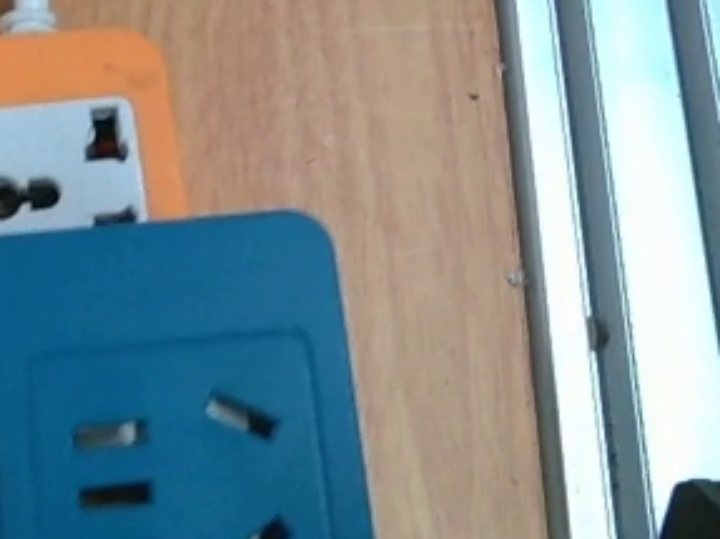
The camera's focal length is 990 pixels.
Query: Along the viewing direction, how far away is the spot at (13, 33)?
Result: Roughly 18.7 cm.
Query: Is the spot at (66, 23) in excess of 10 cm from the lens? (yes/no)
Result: Yes
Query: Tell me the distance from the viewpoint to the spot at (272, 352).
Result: The spot at (272, 352) sits about 10.9 cm away.
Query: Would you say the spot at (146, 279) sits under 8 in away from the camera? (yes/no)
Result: Yes
